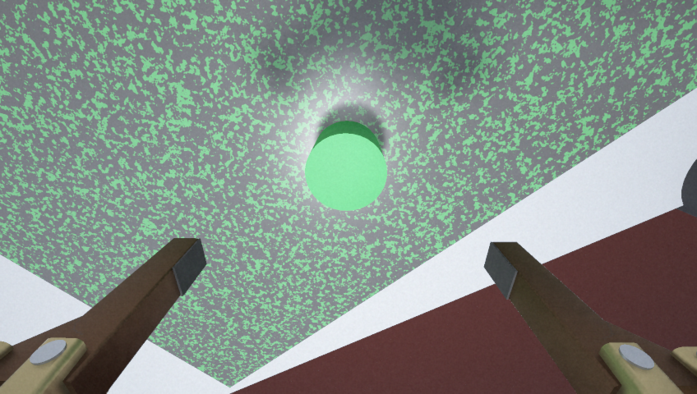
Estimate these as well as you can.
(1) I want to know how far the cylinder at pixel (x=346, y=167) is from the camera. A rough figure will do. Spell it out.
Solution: Seventeen centimetres.
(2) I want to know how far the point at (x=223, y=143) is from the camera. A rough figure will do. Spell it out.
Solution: Twenty-one centimetres.
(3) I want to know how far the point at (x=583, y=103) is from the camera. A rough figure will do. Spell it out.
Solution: Twenty centimetres.
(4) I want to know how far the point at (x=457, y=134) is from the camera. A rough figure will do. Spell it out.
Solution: Twenty-one centimetres.
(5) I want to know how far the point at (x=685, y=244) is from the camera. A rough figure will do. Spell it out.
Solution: One hundred fourteen centimetres.
